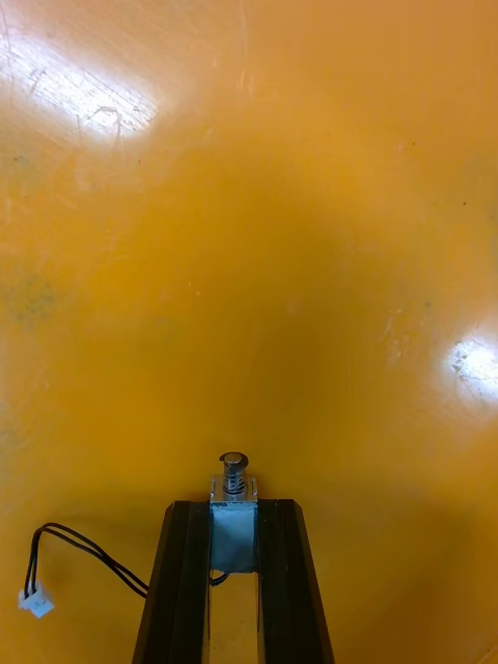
Question: Need to know if the white plug at 37,602 is further from the camera than the surface at 240,36. Return a boolean.
Answer: true

Question: Can you tell how far the surface at 43,105 is from the camera?
Answer: The surface at 43,105 is at a depth of 72 mm.

Question: If you stretched a string from the surface at 327,190 straight to the white plug at 37,602, how long would it be?
Answer: The surface at 327,190 and the white plug at 37,602 are 118 mm apart.

